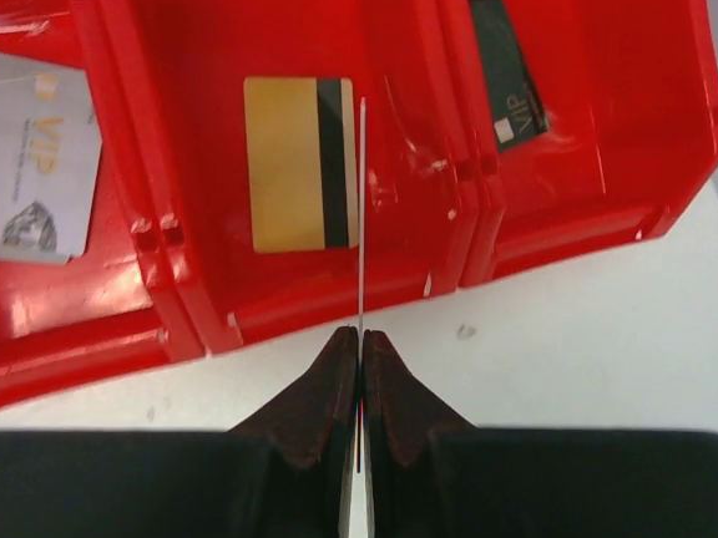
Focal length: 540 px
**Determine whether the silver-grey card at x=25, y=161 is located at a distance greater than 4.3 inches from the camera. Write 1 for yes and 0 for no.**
1

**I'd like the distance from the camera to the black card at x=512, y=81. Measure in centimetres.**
Around 28.8 centimetres.

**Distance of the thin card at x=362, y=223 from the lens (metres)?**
Around 0.273 metres.

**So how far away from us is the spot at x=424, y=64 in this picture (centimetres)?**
21.1 centimetres.

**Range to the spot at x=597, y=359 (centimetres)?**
Around 32.1 centimetres.

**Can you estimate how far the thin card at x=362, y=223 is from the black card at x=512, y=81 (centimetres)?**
11.3 centimetres or so.

